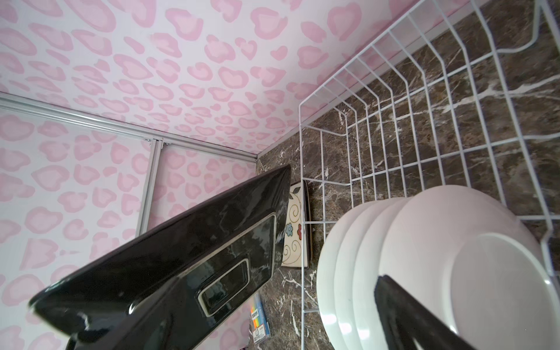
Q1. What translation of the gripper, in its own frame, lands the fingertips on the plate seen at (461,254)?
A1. right by 0.151 m, then down by 0.038 m, then forward by 0.052 m

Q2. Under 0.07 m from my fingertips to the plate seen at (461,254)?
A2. no

